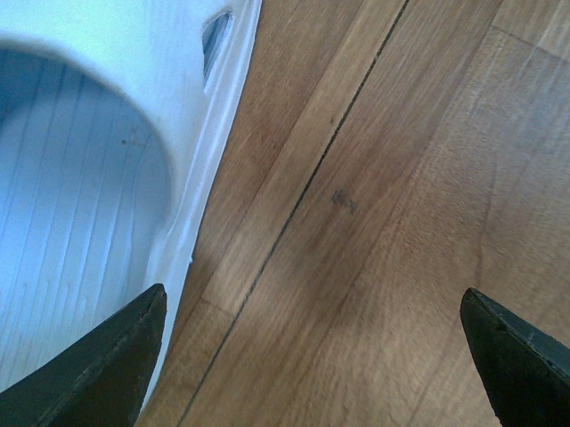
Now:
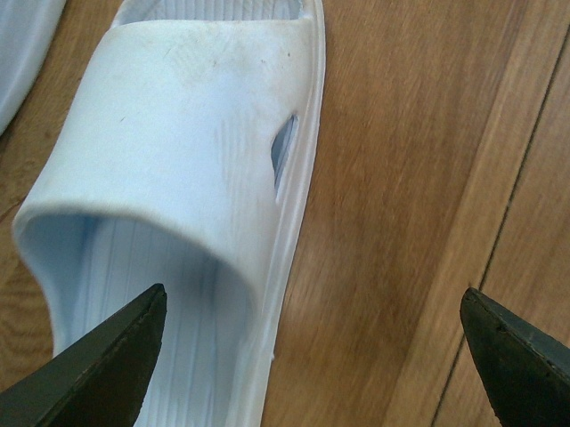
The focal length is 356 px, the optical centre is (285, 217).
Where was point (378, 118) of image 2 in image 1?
out of view
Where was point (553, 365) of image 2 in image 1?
on the gripper
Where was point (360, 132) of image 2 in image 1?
out of view
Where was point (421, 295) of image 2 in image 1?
[288, 124]
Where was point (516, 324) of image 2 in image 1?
on the gripper
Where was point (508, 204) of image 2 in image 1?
[377, 60]
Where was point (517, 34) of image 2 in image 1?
out of view
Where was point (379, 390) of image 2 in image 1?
[235, 203]
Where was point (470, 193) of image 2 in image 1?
[347, 45]
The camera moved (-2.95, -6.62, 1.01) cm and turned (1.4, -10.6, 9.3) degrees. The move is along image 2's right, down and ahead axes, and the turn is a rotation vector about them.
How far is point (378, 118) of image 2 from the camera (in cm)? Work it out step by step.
In image 1: out of view, so can't triangulate
Estimated depth ≈ 14.7 cm
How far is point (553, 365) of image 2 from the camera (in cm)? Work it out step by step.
In image 1: it moves with the camera, so can't triangulate
Estimated depth ≈ 6.9 cm
